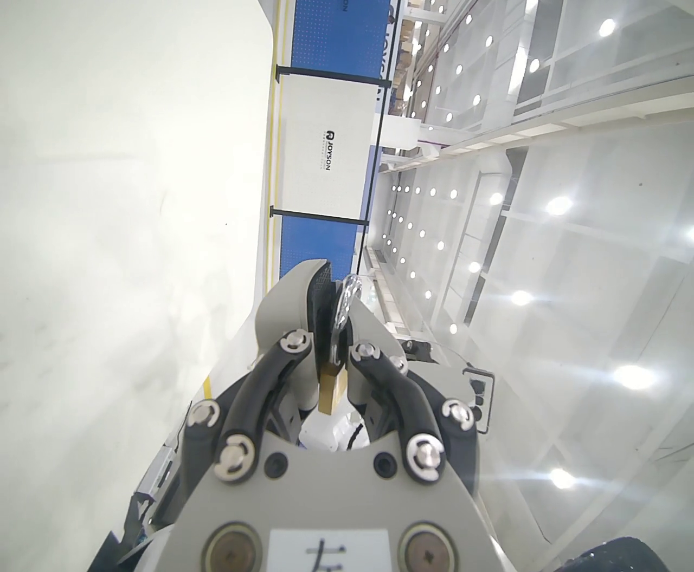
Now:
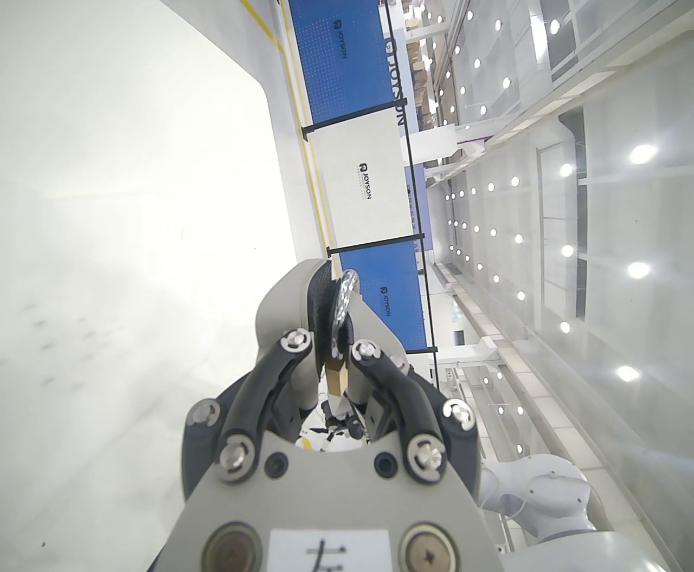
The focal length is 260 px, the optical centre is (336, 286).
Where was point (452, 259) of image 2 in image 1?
[382, 247]
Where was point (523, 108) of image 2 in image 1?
[482, 130]
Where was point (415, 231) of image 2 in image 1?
[362, 216]
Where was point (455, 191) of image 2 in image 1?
[402, 185]
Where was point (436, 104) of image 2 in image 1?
[410, 93]
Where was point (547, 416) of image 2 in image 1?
hidden
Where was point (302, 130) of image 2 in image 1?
[277, 68]
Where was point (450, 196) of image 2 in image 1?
[396, 188]
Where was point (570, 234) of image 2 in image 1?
[480, 254]
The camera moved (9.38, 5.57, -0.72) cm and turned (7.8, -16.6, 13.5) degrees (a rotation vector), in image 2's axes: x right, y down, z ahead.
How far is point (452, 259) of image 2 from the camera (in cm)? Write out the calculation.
Same point in image 1: (382, 247)
Lens distortion: small
With the camera's turn undone = (382, 247) rotated by (-7.8, 16.6, -13.5) degrees = (457, 261)
Disparity in x = 457 − 452 = 5 px, too small to triangulate
Estimated depth ≈ 746.0 cm
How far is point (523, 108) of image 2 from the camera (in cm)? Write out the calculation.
Same point in image 1: (482, 130)
Lens distortion: too large to triangulate
Estimated depth ≈ 423.3 cm
